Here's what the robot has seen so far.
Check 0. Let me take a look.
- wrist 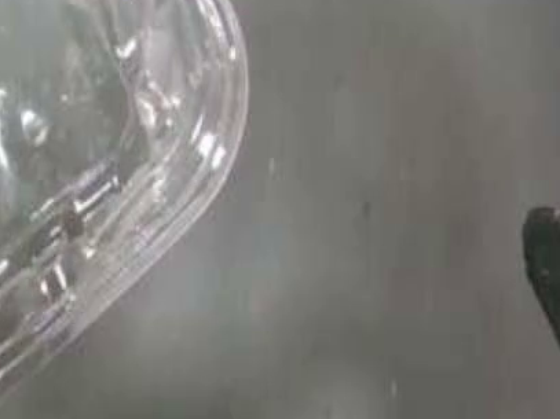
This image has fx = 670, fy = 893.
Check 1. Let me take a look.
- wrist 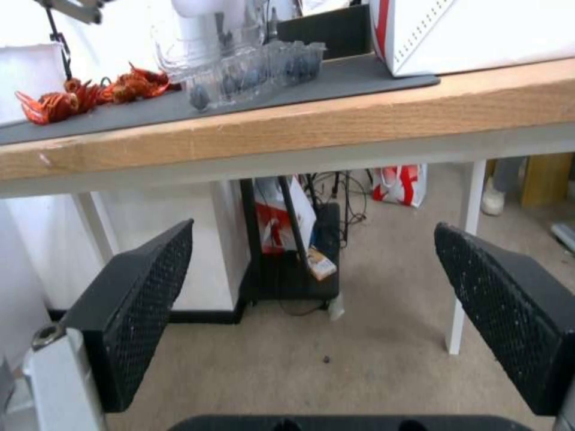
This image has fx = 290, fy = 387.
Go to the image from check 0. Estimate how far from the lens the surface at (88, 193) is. 14.3 cm
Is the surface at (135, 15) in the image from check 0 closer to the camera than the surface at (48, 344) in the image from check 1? no
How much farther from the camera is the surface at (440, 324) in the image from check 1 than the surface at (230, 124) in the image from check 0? 94.5 cm
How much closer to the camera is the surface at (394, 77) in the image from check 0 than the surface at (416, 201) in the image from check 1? 162.9 cm
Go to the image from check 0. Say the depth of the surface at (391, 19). 16.1 cm
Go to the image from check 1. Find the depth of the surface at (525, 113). 19.4 cm
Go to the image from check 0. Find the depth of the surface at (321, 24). 15.8 cm
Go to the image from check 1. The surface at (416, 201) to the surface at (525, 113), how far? 171.1 cm
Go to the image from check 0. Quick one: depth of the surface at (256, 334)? 14.2 cm
